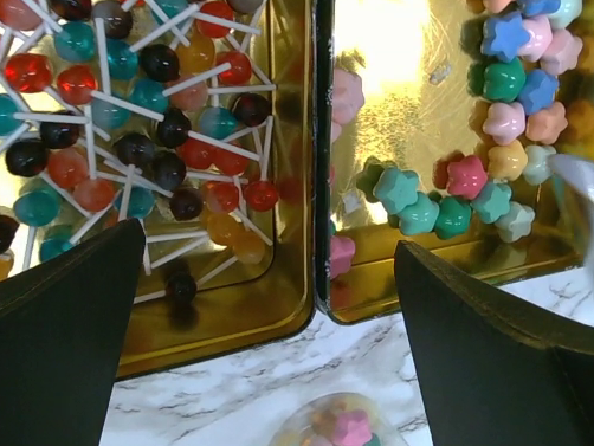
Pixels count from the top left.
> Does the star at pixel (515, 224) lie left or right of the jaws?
right
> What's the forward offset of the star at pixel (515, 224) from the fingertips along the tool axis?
7.4 centimeters
